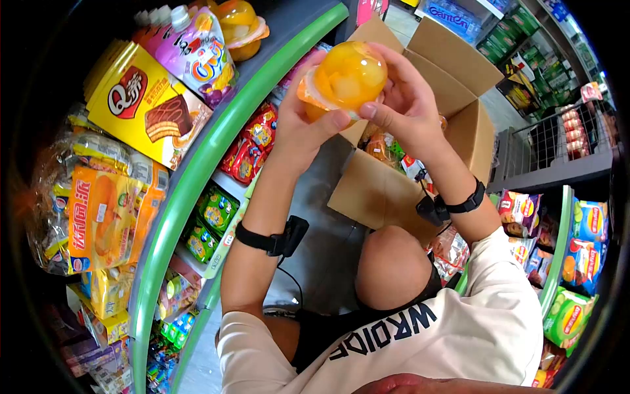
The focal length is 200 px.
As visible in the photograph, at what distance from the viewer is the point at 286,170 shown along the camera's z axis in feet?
0.783

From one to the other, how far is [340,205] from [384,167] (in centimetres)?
14.1

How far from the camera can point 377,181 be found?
1.506 feet

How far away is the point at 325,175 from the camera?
718 millimetres

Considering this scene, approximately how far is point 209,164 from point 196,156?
0.082ft

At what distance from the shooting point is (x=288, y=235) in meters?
0.314

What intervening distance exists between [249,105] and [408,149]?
0.238 meters

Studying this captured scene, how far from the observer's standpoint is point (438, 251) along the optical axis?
0.602 metres

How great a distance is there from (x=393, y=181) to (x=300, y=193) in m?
0.350

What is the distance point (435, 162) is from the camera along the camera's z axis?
218mm

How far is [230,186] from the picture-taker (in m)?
0.455

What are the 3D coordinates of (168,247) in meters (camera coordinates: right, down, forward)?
(-0.239, 0.085, 0.247)

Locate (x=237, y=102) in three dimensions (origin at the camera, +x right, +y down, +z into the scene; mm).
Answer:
(-123, -140, 267)

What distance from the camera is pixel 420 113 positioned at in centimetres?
18.3

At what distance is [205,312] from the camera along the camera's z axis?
0.501m

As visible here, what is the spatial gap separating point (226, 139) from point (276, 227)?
0.153 metres

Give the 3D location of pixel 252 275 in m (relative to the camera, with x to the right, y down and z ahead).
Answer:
(-0.096, 0.117, 0.265)
